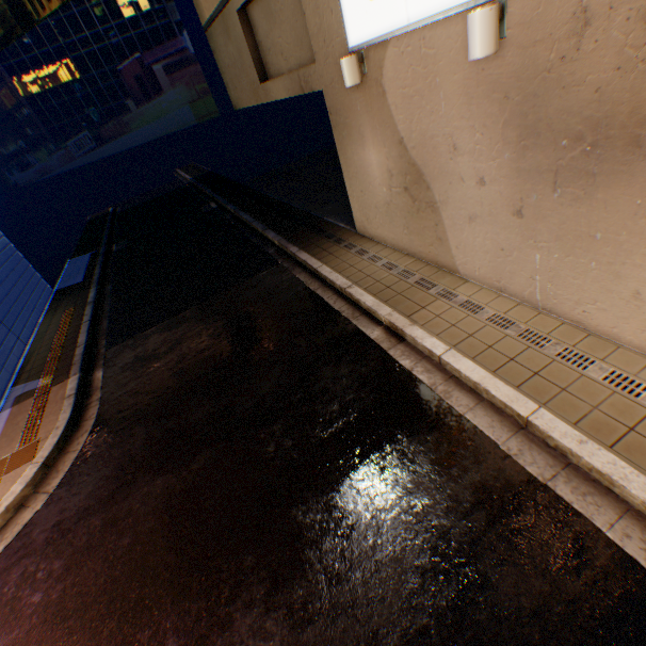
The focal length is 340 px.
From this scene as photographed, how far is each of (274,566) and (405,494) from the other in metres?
1.58

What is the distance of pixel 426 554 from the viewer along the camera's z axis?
10.8 ft

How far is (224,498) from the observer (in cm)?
438

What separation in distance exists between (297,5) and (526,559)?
978 centimetres

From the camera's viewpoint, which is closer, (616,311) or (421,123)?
(616,311)

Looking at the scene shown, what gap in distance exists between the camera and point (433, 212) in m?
6.06

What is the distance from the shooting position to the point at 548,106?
11.8 feet

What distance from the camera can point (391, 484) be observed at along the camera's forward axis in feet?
12.8

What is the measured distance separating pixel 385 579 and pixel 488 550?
39.5 inches

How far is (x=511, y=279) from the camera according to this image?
207 inches

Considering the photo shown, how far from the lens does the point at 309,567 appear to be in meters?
3.50

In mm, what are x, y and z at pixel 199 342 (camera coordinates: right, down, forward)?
(-2678, 426, 7455)

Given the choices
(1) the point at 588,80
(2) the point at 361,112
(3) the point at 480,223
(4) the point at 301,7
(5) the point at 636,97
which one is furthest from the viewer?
(4) the point at 301,7

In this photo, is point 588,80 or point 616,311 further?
point 616,311

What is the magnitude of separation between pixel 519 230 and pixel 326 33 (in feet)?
16.5

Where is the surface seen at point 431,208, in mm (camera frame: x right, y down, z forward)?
(1932, -2047, 6054)

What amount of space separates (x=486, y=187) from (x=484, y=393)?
288cm

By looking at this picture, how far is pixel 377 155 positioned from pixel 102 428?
7213 mm

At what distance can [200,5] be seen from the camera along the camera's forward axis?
35.7 ft

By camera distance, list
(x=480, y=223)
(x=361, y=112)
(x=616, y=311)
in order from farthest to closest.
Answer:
(x=361, y=112) → (x=480, y=223) → (x=616, y=311)

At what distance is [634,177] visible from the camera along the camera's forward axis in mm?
3264

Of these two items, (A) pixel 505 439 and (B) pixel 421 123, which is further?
(B) pixel 421 123

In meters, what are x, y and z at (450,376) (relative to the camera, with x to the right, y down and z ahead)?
(1.80, 0.76, 4.81)
